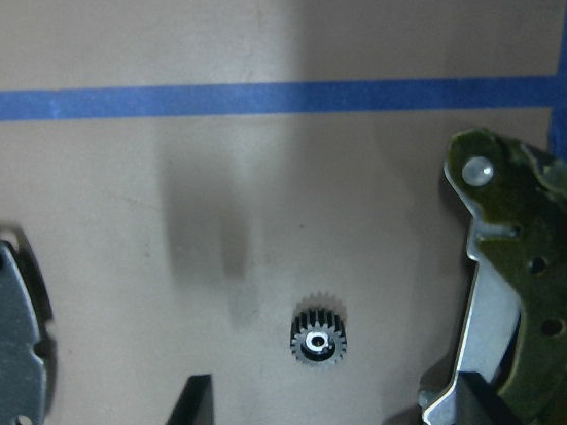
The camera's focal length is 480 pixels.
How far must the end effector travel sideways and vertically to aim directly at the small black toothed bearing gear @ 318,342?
Left: 0.3 centimetres, up: 0.8 centimetres
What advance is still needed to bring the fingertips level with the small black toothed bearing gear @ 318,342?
About 2.4 centimetres
